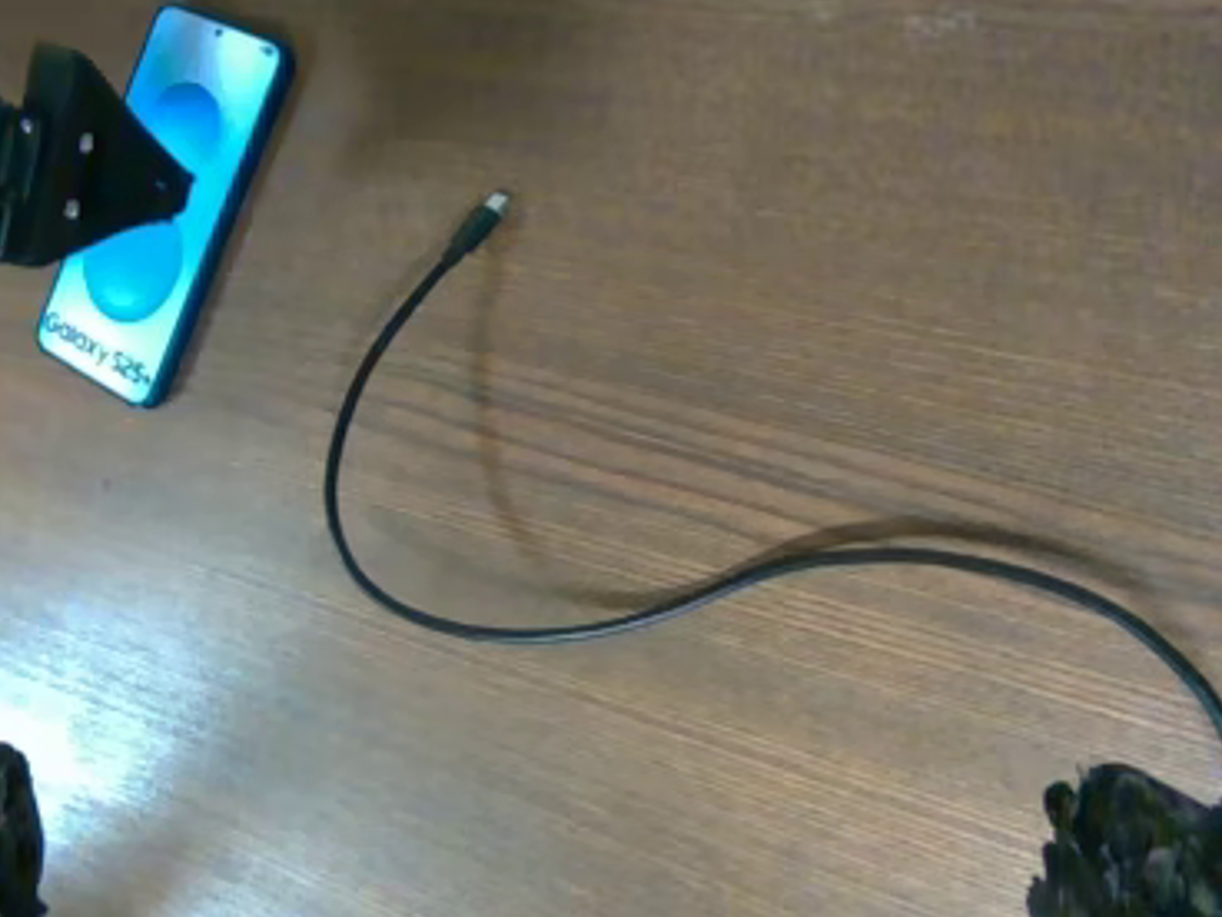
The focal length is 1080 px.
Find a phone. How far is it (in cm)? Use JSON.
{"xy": [214, 71], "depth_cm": 43.8}
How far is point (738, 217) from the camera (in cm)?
36.0
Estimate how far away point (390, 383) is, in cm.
40.7
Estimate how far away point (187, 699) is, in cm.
43.4
